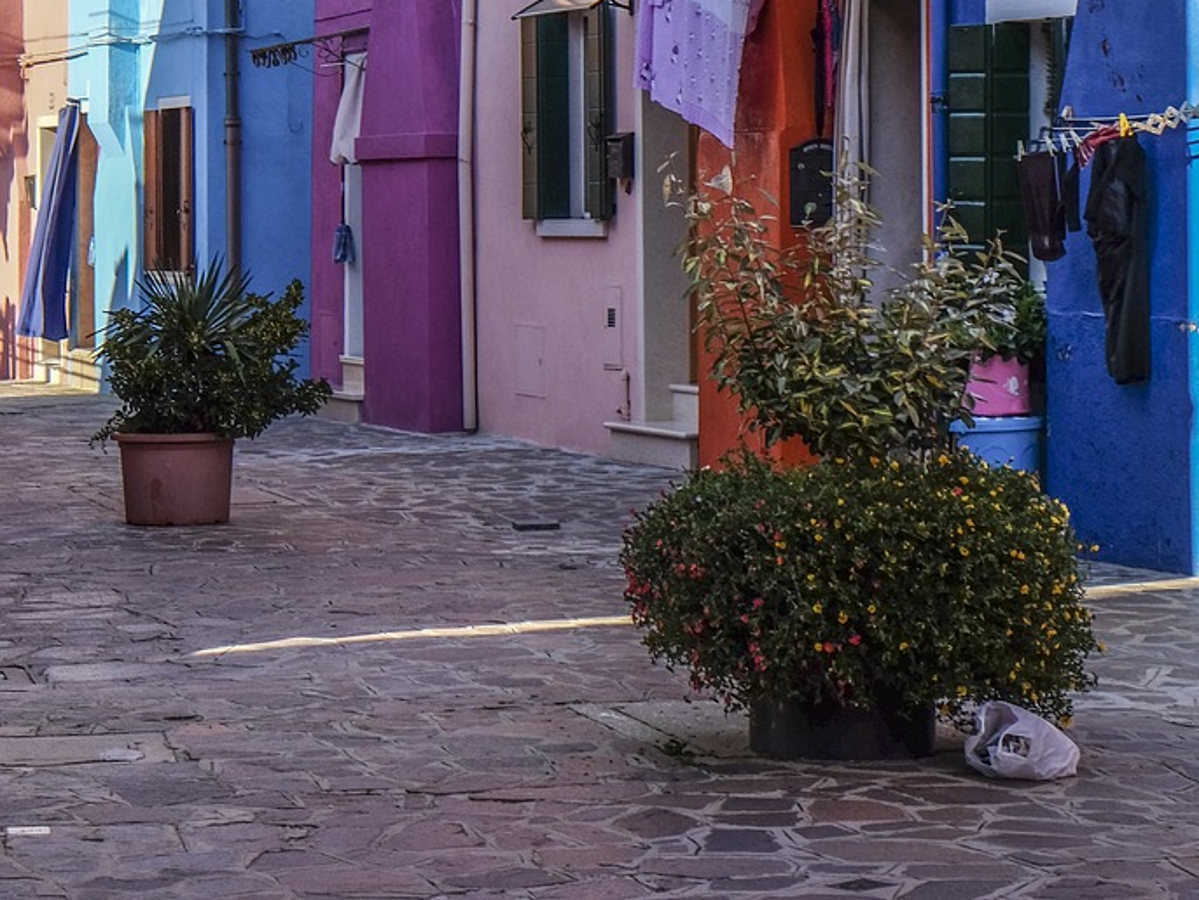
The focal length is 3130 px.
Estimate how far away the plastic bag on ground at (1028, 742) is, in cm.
831.2
